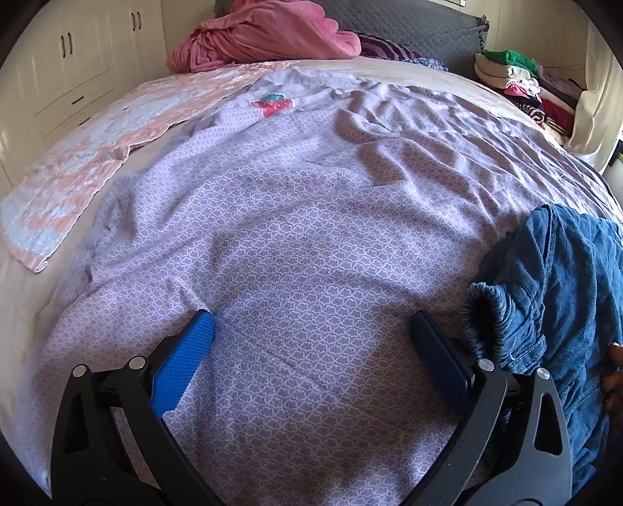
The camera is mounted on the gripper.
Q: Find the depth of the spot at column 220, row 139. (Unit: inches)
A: ~6.7 inches
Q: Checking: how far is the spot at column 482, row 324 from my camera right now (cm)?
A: ~7.4 centimeters
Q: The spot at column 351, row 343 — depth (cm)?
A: ~8.5 centimeters
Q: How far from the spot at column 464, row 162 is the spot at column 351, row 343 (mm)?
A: ~166 millimeters
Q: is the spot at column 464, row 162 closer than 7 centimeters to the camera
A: no
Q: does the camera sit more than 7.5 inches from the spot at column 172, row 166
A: no
